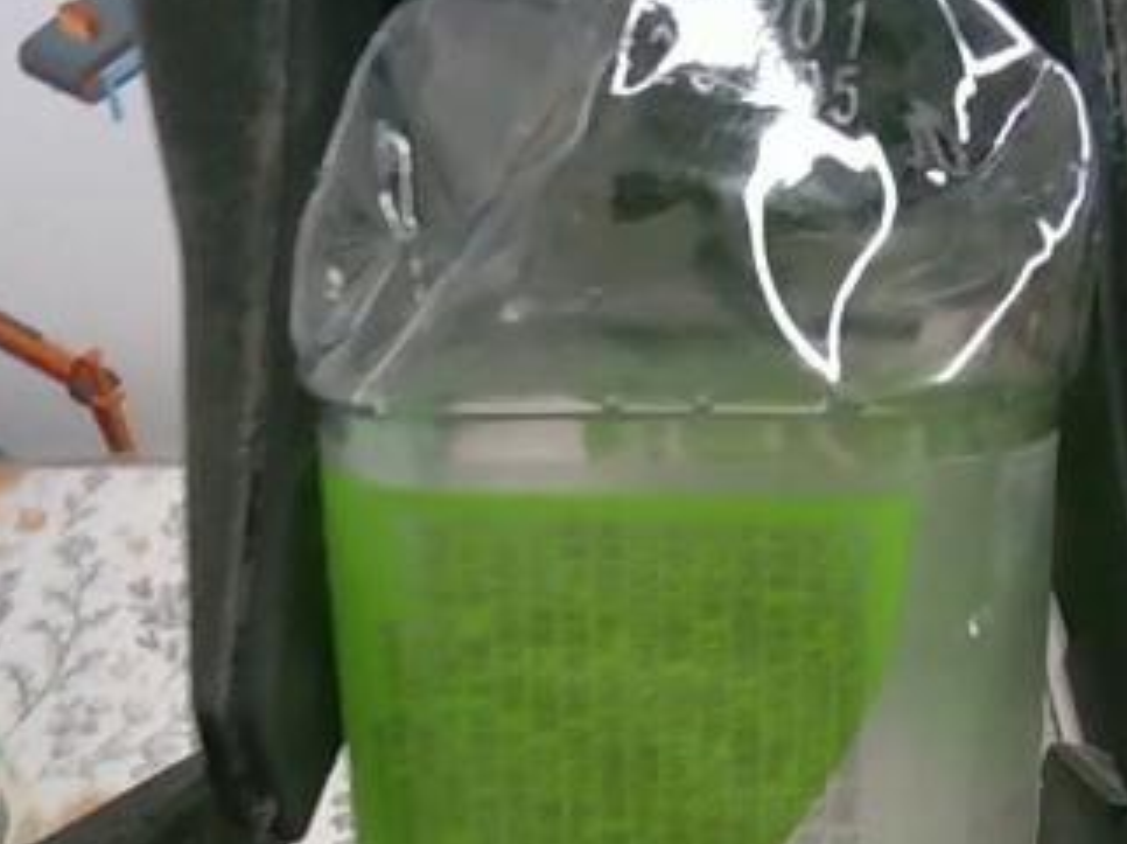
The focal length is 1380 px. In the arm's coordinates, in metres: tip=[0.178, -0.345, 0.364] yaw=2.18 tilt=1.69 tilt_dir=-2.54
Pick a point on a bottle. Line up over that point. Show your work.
Bottle: at (694, 285)
Going straight down, the gripper lands at: (656, 767)
Gap right in the image ~ 0.008 m
Gap up in the image ~ -0.022 m, ignoring height (the point only appears above the landing spot because of the viewpoint)
Image right, in the arm's axes = (cos(yaw), sin(yaw)) = (cos(2.18), sin(2.18)) = (-0.572, 0.820)
Image up, in the arm's axes = (-sin(yaw), cos(yaw)) = (-0.820, -0.572)
Move = gap right * image right + gap up * image up = 0.008 * (-0.572, 0.820) + (-0.022) * (-0.820, -0.572) = (0.013, 0.019) m
Goal = tip + move = (0.178, -0.345) + (0.013, 0.019) = (0.191, -0.326) m
Length of the move = sqrt(0.013**2 + 0.019**2) = 0.023 m
Lined up to begin with (within 0.02 m)? 0.023 >= 0.02, so no
